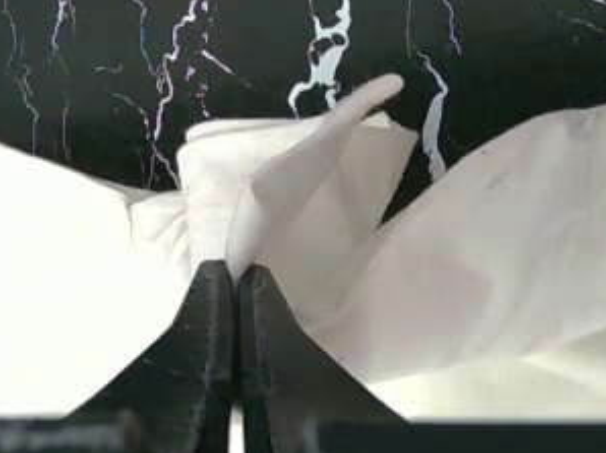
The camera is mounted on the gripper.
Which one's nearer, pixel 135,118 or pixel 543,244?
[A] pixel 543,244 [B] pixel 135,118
[A]
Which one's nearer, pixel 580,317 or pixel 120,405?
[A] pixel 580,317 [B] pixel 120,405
[B]
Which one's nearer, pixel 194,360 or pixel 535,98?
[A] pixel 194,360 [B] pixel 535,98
[A]
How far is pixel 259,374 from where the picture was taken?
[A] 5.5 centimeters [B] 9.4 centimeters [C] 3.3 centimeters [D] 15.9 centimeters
[B]
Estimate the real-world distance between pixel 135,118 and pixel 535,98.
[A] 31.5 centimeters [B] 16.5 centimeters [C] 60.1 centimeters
[B]
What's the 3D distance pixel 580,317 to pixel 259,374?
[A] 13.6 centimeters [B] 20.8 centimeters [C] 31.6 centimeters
[B]
